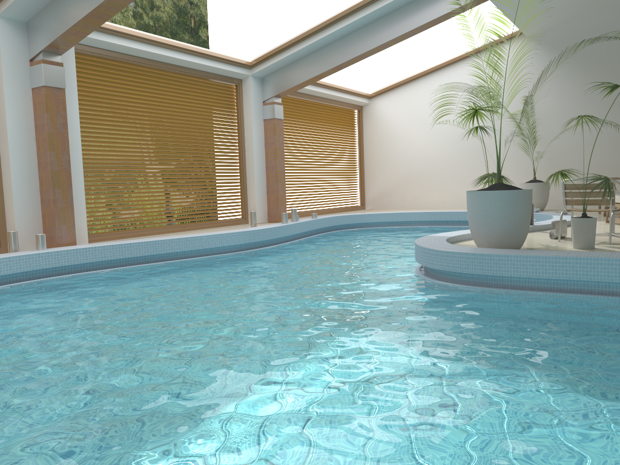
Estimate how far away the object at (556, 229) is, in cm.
667.6
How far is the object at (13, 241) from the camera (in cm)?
680.9
